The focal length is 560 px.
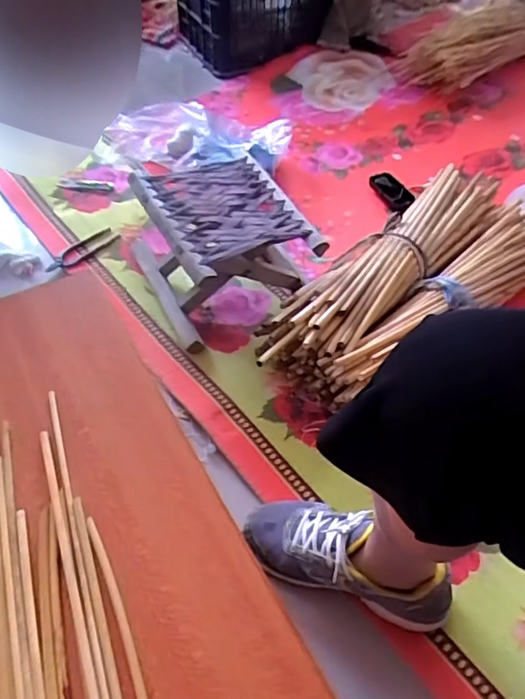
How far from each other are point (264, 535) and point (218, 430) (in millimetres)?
184

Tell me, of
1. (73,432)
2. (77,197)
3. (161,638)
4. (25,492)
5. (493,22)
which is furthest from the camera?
(493,22)

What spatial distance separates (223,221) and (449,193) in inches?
17.11

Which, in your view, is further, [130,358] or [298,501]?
[298,501]

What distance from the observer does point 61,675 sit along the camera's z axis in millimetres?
401

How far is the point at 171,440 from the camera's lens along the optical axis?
547mm

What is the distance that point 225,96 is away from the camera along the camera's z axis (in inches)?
55.54

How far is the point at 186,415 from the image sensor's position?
83.1 cm

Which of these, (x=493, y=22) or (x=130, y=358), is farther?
(x=493, y=22)

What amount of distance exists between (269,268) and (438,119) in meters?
0.735

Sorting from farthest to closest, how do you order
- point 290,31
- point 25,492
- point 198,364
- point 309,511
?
1. point 290,31
2. point 198,364
3. point 309,511
4. point 25,492

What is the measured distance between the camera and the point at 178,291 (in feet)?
3.335

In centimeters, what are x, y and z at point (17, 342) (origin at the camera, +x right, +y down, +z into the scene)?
(-27.1, -0.7, 61.8)

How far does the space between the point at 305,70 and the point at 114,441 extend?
125.4cm

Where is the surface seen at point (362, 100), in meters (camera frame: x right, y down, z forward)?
(0.247, -0.616, 1.429)

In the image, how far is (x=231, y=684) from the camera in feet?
1.343

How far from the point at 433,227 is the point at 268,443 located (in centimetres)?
48.1

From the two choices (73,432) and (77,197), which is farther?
(77,197)

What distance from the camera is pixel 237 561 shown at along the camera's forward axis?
0.472 m

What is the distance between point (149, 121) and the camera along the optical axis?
1.137 meters

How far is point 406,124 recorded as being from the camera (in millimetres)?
1336

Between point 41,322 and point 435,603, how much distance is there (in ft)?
1.790

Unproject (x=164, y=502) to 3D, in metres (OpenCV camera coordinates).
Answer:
(-0.090, 0.140, 0.504)
